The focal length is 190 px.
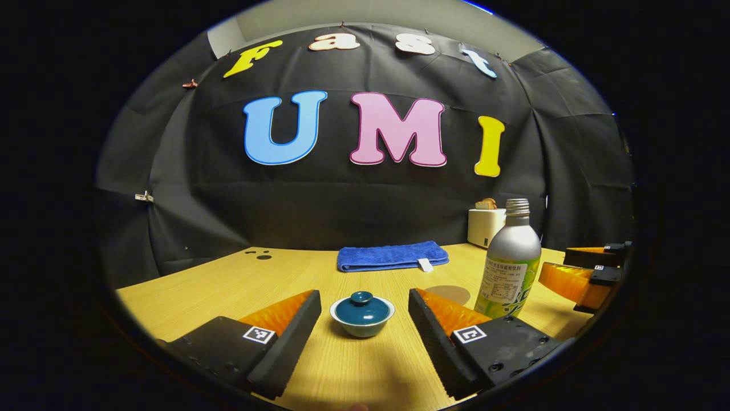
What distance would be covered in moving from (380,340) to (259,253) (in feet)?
2.005

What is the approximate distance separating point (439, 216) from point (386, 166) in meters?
0.314

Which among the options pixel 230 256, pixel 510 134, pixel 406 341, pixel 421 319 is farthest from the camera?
pixel 510 134

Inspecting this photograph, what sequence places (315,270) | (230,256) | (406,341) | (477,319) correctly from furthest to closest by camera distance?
(230,256) → (315,270) → (406,341) → (477,319)

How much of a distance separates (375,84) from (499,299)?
775mm

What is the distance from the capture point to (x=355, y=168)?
24.56 inches

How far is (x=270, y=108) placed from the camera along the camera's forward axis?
52.5cm

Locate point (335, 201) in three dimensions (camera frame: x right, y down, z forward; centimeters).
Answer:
(-10.5, -3.2, 65.0)

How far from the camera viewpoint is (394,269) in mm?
490

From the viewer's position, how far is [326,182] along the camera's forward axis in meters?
0.630

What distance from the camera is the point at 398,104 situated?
568mm

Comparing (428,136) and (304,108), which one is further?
(428,136)

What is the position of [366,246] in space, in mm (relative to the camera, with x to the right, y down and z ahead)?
(9, 166, 701)

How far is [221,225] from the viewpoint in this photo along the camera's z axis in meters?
0.617

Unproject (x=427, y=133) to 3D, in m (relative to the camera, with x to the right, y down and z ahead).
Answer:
(0.236, -0.323, 0.599)

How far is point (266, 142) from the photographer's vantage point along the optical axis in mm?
560

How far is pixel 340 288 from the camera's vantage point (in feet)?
1.211

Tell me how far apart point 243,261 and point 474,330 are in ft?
2.138

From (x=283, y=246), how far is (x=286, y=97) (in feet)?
2.193

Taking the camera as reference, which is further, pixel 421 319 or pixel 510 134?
pixel 510 134

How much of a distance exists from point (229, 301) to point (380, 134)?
692mm

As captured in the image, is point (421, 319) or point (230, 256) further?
point (230, 256)

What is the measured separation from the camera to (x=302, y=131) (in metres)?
0.567
